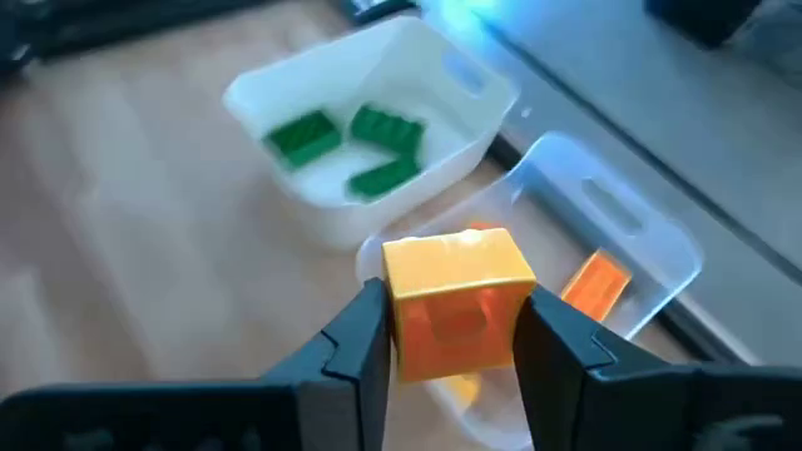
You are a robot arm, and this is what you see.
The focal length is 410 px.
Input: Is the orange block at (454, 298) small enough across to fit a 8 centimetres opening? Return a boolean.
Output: True
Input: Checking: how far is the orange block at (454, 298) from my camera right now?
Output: Depth: 9.0 centimetres.
